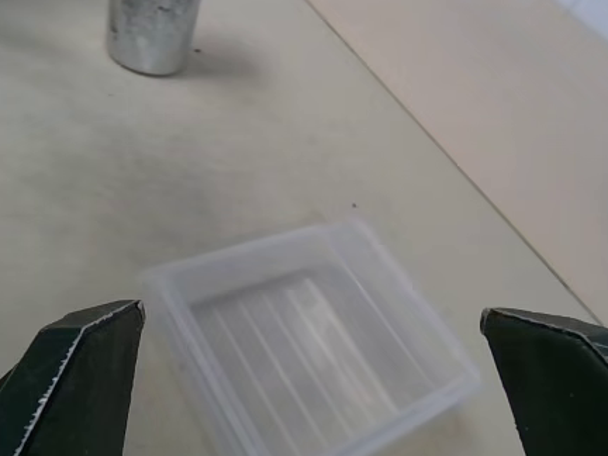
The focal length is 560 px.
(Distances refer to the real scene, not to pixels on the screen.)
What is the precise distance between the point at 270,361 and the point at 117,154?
0.425ft

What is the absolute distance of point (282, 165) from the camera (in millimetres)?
315

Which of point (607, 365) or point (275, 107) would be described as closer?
point (607, 365)

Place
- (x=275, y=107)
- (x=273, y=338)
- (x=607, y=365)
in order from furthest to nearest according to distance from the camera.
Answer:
(x=275, y=107) > (x=273, y=338) > (x=607, y=365)

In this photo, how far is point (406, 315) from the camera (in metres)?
0.272

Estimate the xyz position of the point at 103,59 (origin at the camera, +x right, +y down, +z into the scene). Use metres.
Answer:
(-0.117, -0.098, 0.322)

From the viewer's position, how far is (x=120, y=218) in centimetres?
24.7

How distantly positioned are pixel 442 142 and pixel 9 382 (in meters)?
0.365

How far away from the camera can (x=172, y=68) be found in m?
0.328

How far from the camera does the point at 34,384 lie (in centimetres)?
6.3

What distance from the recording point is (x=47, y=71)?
29.6cm

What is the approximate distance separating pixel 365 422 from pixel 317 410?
0.068ft

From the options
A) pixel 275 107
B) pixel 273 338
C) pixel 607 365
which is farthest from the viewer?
pixel 275 107

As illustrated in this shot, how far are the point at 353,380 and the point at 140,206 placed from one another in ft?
0.412

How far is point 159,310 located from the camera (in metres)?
0.222

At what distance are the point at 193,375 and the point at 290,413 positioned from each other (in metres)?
0.041

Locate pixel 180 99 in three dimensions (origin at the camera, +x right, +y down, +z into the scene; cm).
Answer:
(-7.1, -7.4, 32.2)

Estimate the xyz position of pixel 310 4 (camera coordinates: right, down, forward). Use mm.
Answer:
(5, -184, 471)

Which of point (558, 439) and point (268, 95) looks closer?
point (558, 439)

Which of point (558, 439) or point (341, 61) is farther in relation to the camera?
point (341, 61)

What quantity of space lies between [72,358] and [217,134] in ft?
0.838

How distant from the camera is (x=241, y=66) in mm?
368

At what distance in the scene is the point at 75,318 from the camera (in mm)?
83
